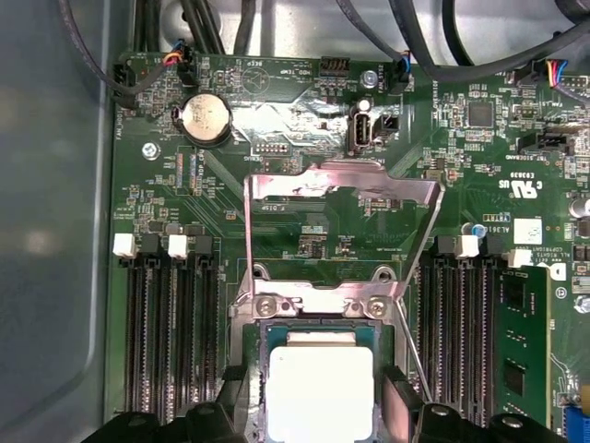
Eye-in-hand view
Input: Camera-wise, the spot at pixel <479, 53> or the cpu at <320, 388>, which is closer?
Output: cpu at <320, 388>
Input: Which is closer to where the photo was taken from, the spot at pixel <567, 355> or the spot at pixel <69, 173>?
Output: spot at pixel <69, 173>
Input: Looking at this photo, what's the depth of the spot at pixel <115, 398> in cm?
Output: 15.0
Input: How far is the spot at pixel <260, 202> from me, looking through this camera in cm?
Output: 15.8
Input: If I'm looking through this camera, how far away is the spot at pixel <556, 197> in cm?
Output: 16.6
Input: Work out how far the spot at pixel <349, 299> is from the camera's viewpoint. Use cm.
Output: 15.2
